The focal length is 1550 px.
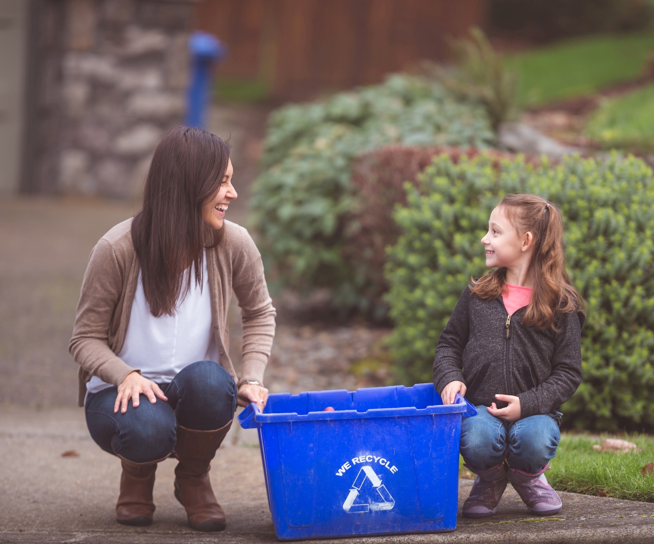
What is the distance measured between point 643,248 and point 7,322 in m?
5.00

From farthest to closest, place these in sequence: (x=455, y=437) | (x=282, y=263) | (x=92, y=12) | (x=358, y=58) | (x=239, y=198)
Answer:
1. (x=358, y=58)
2. (x=239, y=198)
3. (x=92, y=12)
4. (x=282, y=263)
5. (x=455, y=437)

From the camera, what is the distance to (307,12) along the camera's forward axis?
98.7 feet

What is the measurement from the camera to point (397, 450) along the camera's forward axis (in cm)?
463

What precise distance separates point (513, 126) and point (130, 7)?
4.97m

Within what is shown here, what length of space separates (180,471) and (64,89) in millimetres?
11322

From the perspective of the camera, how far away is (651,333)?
22.6ft

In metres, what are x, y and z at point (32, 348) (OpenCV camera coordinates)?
(-1.82, 0.47, 9.59)

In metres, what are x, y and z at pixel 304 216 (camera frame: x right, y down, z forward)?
(-0.16, -0.40, 11.14)

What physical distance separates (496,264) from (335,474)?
948 millimetres

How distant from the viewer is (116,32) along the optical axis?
52.2 ft

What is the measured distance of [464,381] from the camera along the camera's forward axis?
5094 mm

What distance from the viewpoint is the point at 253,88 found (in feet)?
106

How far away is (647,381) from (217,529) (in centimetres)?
263

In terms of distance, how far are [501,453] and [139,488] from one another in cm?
130

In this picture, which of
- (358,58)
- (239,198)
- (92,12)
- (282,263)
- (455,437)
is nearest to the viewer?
(455,437)

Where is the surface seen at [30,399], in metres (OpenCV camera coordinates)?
(-1.56, 0.67, 8.20)

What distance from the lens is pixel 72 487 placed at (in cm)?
611

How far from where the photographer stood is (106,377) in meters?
5.01

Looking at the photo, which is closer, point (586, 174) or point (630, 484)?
point (630, 484)

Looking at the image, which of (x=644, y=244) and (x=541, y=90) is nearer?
(x=644, y=244)

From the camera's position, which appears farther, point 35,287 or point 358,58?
point 358,58

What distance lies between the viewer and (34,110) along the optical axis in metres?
16.5
